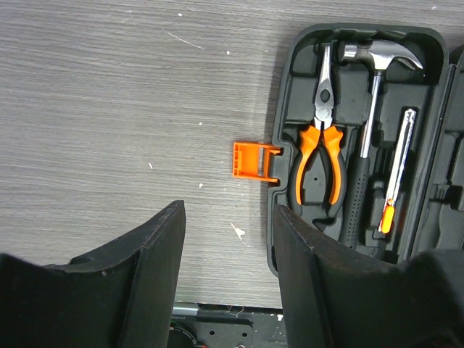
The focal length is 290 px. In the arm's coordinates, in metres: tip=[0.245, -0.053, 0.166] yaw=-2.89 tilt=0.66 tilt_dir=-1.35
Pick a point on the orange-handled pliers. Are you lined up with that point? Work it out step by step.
Orange-handled pliers: at (309, 137)
Where the gripper would land if lowered straight down: (226, 159)
Error right in the image ≈ 0.078 m
Error up in the image ≈ 0.025 m
Image right, in the arm's axes = (cos(yaw), sin(yaw)) = (cos(-2.89), sin(-2.89)) = (-0.969, -0.249)
Image up, in the arm's axes = (-sin(yaw), cos(yaw)) = (0.249, -0.969)
Move = error right × image right + error up × image up = 0.078 × (-0.969, -0.249) + 0.025 × (0.249, -0.969) = (-0.069, -0.044) m
Goal = tip + move = (0.245, -0.053) + (-0.069, -0.044) = (0.176, -0.097) m
Distance to move = √((-0.069)² + (-0.044)²) = 0.082 m
Lined up (within 0.02 m)? 0.082 ≥ 0.02, so no
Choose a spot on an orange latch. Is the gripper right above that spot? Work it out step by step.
Orange latch: at (249, 167)
Where the gripper would land if lowered straight down: (226, 159)
Error right in the image ≈ 0.024 m
Error up in the image ≈ -0.008 m
Image right, in the arm's axes = (cos(yaw), sin(yaw)) = (cos(-2.89), sin(-2.89)) = (-0.969, -0.249)
Image up, in the arm's axes = (-sin(yaw), cos(yaw)) = (0.249, -0.969)
Move = error right × image right + error up × image up = 0.024 × (-0.969, -0.249) + (-0.008) × (0.249, -0.969) = (-0.025, 0.002) m
Goal = tip + move = (0.245, -0.053) + (-0.025, 0.002) = (0.220, -0.051) m
Distance to move = √((-0.025)² + 0.002²) = 0.025 m
Lined up (within 0.02 m)? 0.025 ≥ 0.02, so no
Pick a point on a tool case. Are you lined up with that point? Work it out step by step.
Tool case: at (429, 215)
Where the gripper would land if lowered straight down: (226, 159)
Error right in the image ≈ 0.208 m
Error up in the image ≈ -0.053 m
Image right, in the arm's axes = (cos(yaw), sin(yaw)) = (cos(-2.89), sin(-2.89)) = (-0.969, -0.249)
Image up, in the arm's axes = (-sin(yaw), cos(yaw)) = (0.249, -0.969)
Move = error right × image right + error up × image up = 0.208 × (-0.969, -0.249) + (-0.053) × (0.249, -0.969) = (-0.215, 0.000) m
Goal = tip + move = (0.245, -0.053) + (-0.215, 0.000) = (0.030, -0.053) m
Distance to move = √((-0.215)² + 0.000²) = 0.215 m
Lined up (within 0.02 m)? 0.215 ≥ 0.02, so no
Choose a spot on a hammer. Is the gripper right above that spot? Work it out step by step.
Hammer: at (375, 54)
Where the gripper would land if lowered straight down: (226, 159)
Error right in the image ≈ 0.131 m
Error up in the image ≈ 0.101 m
Image right, in the arm's axes = (cos(yaw), sin(yaw)) = (cos(-2.89), sin(-2.89)) = (-0.969, -0.249)
Image up, in the arm's axes = (-sin(yaw), cos(yaw)) = (0.249, -0.969)
Move = error right × image right + error up × image up = 0.131 × (-0.969, -0.249) + 0.101 × (0.249, -0.969) = (-0.102, -0.130) m
Goal = tip + move = (0.245, -0.053) + (-0.102, -0.130) = (0.143, -0.183) m
Distance to move = √((-0.102)² + (-0.130)²) = 0.165 m
Lined up (within 0.02 m)? 0.165 ≥ 0.02, so no
